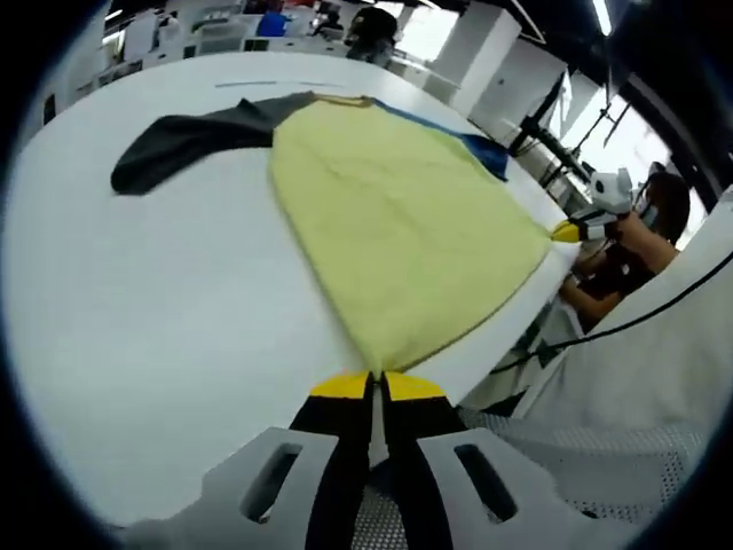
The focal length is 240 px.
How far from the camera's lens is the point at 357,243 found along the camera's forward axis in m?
0.181

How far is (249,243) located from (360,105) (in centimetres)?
35.3

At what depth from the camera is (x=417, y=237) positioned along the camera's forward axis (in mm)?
208

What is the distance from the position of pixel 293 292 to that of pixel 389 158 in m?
0.210

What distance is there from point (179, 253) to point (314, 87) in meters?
0.440

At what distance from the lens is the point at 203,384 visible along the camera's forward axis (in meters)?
0.093

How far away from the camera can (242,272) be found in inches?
5.37

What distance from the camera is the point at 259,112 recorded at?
0.241 m

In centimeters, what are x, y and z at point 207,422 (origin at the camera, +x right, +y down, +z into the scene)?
(-8.5, 7.7, 8.3)

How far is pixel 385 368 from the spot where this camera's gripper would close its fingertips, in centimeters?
1.3

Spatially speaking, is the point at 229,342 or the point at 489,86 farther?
the point at 489,86

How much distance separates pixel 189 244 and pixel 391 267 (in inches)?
5.81

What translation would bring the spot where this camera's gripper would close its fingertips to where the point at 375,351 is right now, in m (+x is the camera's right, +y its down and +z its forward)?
(0.002, -0.004, 0.014)

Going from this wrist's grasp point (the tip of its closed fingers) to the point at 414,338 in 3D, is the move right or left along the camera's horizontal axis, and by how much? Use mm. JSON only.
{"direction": "right", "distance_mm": 27}

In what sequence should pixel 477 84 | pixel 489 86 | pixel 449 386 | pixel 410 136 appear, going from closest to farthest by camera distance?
pixel 449 386 < pixel 410 136 < pixel 477 84 < pixel 489 86

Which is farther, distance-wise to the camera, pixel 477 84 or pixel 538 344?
pixel 477 84

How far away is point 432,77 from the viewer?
293.9 centimetres

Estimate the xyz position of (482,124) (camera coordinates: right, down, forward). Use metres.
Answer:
(2.140, -2.948, 3.902)

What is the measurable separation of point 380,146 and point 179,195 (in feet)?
0.791

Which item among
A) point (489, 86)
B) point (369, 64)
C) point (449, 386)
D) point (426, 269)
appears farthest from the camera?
point (489, 86)

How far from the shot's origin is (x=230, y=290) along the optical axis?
12.7 cm

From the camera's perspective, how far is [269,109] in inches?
10.21

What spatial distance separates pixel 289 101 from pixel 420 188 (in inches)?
10.06

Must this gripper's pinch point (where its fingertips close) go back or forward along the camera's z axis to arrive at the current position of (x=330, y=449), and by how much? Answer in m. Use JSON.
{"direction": "back", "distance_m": 0.070}

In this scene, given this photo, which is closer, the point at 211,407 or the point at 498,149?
the point at 211,407

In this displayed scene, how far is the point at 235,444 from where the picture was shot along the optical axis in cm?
8.3

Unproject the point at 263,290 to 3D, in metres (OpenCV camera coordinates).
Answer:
(-0.068, 0.012, 0.136)
